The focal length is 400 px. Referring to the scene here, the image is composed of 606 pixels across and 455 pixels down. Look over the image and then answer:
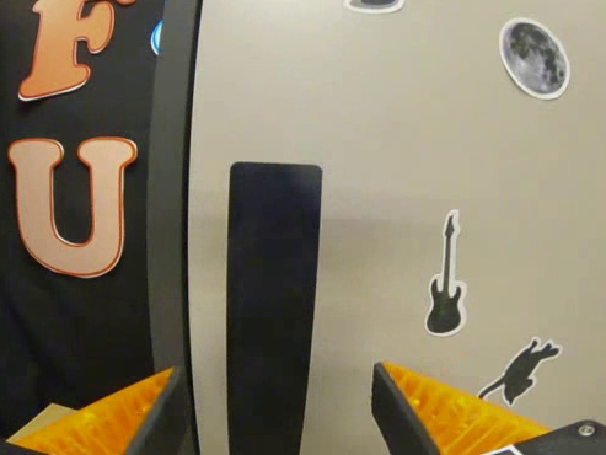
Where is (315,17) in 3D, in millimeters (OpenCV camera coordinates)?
(7, -104, 153)

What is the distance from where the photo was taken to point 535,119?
0.554ft

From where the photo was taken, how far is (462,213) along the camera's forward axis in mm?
172

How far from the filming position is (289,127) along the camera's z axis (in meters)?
0.159

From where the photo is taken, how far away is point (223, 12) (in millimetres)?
148

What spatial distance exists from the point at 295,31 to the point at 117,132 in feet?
2.013

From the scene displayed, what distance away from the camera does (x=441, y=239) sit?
0.565 ft

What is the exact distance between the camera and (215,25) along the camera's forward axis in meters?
0.149

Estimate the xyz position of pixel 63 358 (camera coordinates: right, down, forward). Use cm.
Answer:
(-50.9, 33.5, 71.8)

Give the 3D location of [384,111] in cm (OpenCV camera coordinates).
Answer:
(3.5, -5.6, 16.2)

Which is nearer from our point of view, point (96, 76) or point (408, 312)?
point (408, 312)

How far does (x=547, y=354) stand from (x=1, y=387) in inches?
42.75

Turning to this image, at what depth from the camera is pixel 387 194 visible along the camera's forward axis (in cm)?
16.7

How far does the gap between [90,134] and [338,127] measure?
0.663 metres

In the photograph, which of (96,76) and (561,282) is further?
(96,76)

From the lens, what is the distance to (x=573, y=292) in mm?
183

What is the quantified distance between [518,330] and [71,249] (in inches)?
29.43

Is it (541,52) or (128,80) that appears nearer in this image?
(541,52)

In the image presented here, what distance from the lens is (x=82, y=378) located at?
28.42 inches

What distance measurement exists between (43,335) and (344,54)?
2.867ft

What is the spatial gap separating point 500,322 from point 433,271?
0.054 metres
